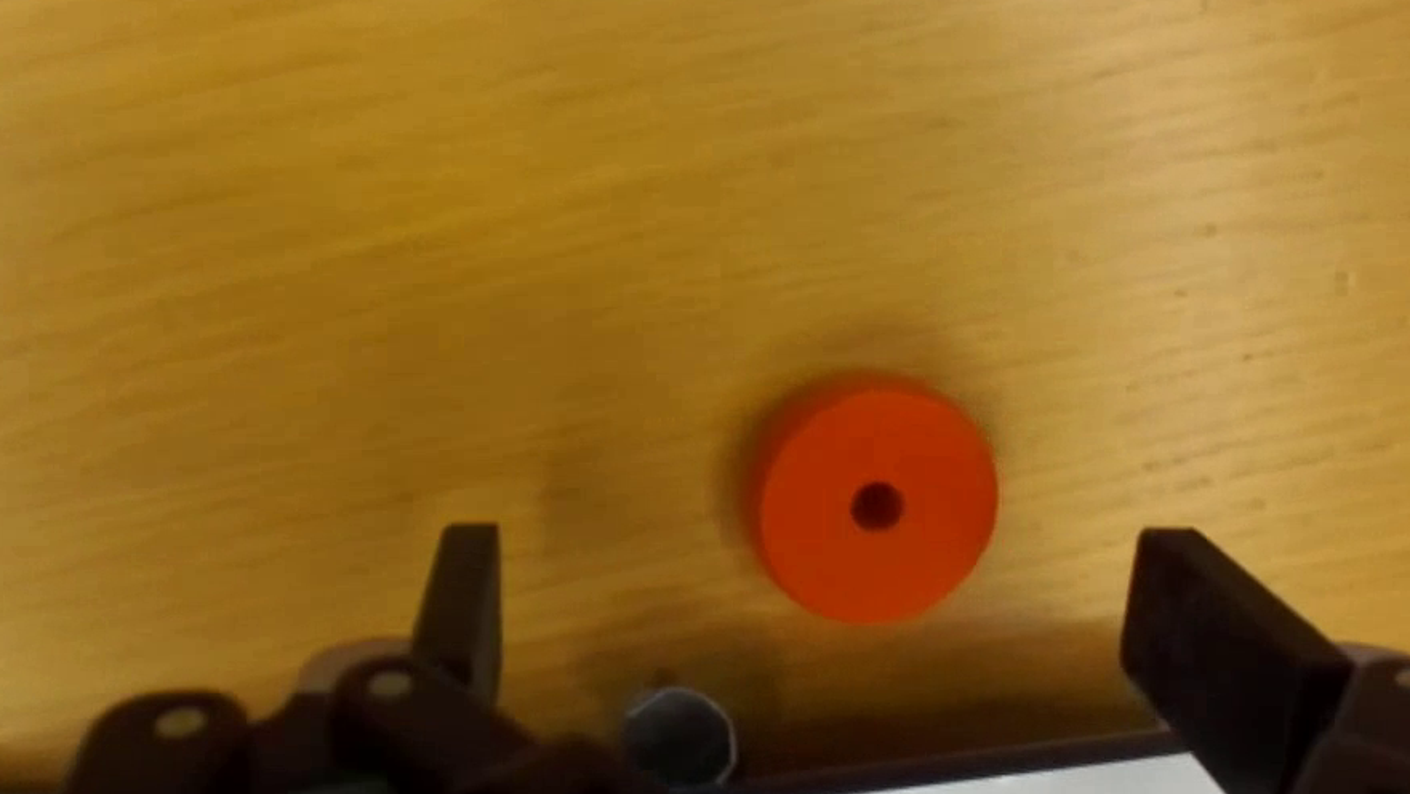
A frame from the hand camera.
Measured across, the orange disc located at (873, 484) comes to 37 mm.
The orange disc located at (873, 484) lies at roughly 175 mm from the camera.
